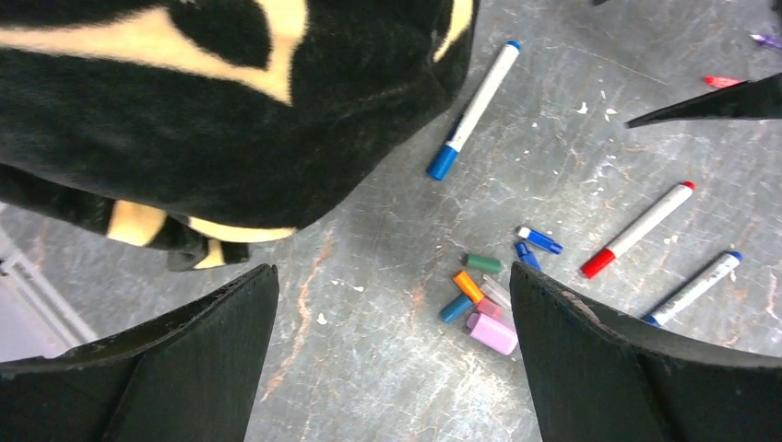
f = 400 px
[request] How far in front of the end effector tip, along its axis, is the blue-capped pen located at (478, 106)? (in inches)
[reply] About 9.1 inches.
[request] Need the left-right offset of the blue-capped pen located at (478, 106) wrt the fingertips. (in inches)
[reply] 3.0 inches to the right to line up with the blue-capped pen located at (478, 106).
